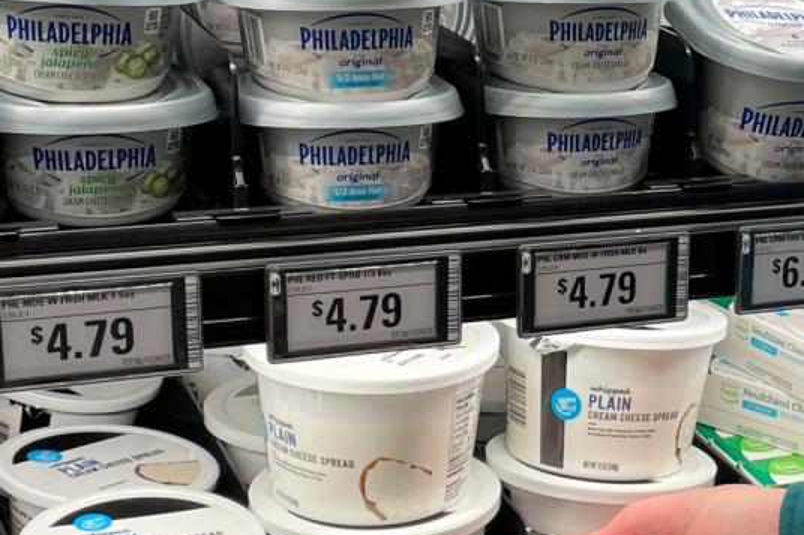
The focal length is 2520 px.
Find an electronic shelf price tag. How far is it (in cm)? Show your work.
Pixel: (362, 307)
Endpoints: (267, 316), (459, 297)
Span in pixels = √((459 − 267)² + (316 − 297)²) = 193 px
True span ≈ 8.4 cm
Depth = focal length × true span / span in pixels = 2520 × 8.4 / 193 = 109.7 cm
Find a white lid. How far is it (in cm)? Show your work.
Pixel: (386, 366)
Endpoints: (260, 375), (497, 357)
Span in pixels = √((497 − 260)² + (375 − 357)²) = 238 px
True span ≈ 12.0 cm
Depth = focal length × true span / span in pixels = 2520 × 12.0 / 238 = 127.1 cm
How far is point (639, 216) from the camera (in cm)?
115.7
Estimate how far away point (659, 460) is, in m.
1.395
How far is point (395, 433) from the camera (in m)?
1.289
